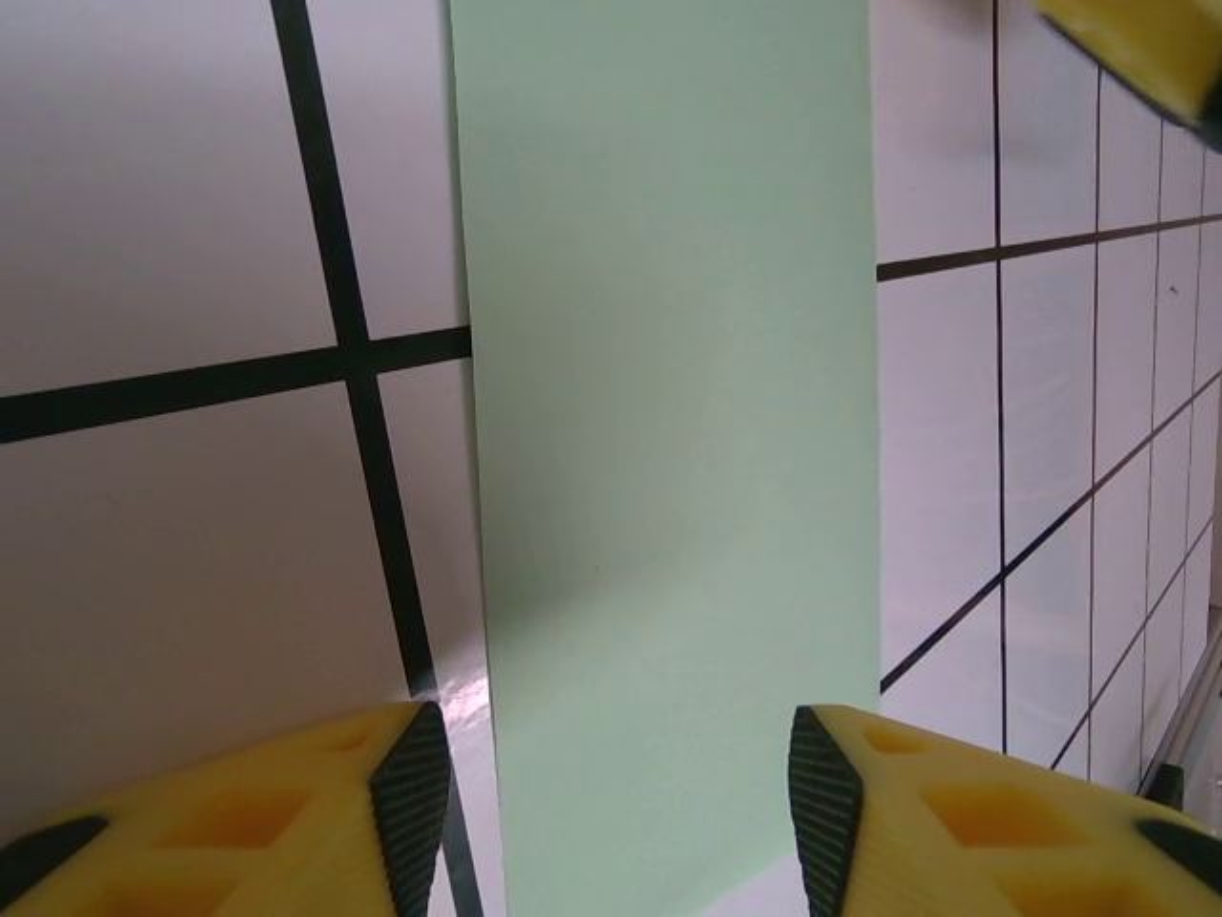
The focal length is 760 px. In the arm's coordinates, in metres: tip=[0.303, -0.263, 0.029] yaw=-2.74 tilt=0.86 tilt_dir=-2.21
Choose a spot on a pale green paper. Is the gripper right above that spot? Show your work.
Pale green paper: pixel (663, 153)
Going straight down, the gripper lands at: (515, 694)
Gap right in the image ≈ 0.028 m
Gap up in the image ≈ 0.082 m
Image right, in the arm's axes = (cos(yaw), sin(yaw)) = (cos(-2.74), sin(-2.74)) = (-0.920, -0.391)
Image up, in the arm's axes = (-sin(yaw), cos(yaw)) = (0.391, -0.920)
Move = gap right · image right + gap up · image up = 0.028 · (-0.920, -0.391) + 0.082 · (0.391, -0.920) = (0.006, -0.086) m
New position = tip + move = (0.303, -0.263) + (0.006, -0.086) = (0.309, -0.349) m
Distance to move = √(0.006² + (-0.086)²) = 0.086 m
Lined up (within 0.02 m)? 0.086 ≥ 0.02, so no
